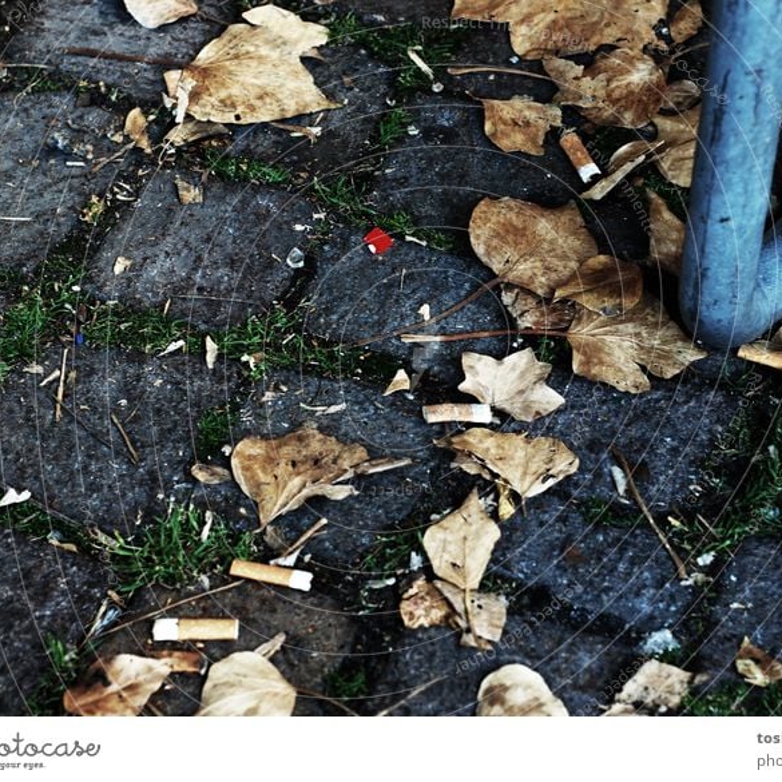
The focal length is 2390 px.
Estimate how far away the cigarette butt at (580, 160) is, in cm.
96.6
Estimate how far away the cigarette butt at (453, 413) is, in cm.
88.0
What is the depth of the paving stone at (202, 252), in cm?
94.1
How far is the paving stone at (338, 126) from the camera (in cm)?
98.8
